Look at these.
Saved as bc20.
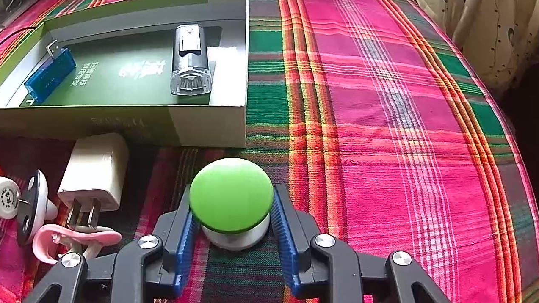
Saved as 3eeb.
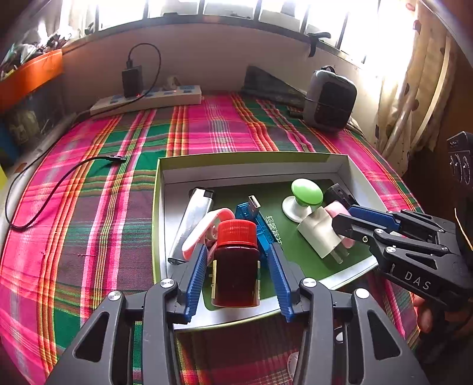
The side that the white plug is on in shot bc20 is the left.
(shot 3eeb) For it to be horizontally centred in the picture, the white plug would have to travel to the left.
